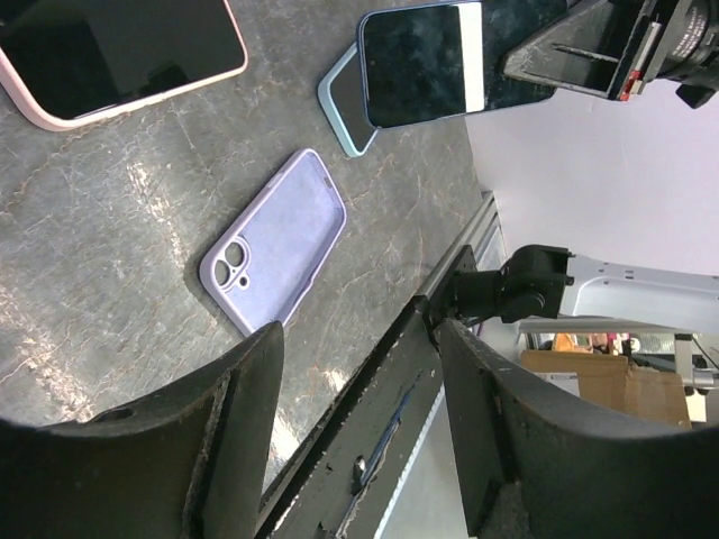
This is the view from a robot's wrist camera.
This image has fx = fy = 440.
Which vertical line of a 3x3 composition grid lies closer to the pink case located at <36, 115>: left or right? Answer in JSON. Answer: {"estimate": "left"}
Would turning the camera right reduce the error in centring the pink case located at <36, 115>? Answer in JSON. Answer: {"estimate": "no"}
